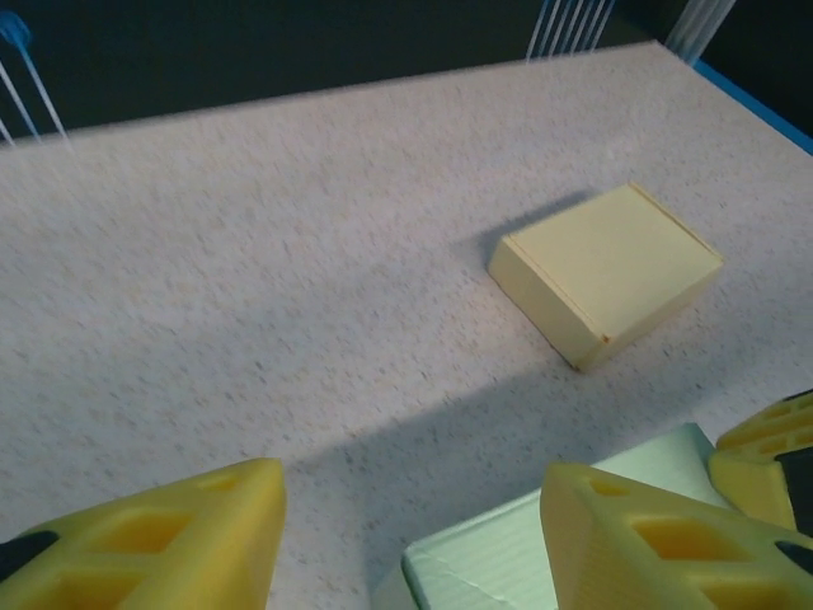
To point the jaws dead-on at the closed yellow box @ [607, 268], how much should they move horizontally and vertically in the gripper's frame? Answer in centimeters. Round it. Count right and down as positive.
(14, 7)
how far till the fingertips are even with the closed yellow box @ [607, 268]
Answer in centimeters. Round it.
26
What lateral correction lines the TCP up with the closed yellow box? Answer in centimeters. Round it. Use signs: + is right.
14
